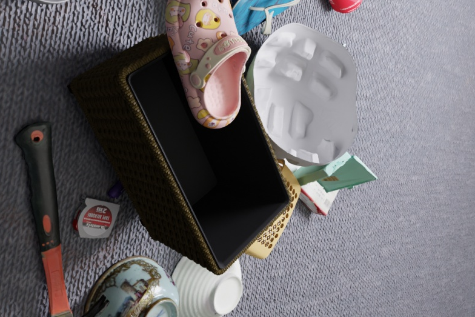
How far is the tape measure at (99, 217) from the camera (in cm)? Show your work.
Endpoints: (75, 214), (115, 223)
Real span ≈ 6.3 cm
Span in the image = √((115 - 75)² + (223 - 214)²) = 41 px
Focal length ≈ 560 px
Depth = focal length · real span / span in the image = 560 · 6.3 / 41 = 86.0 cm
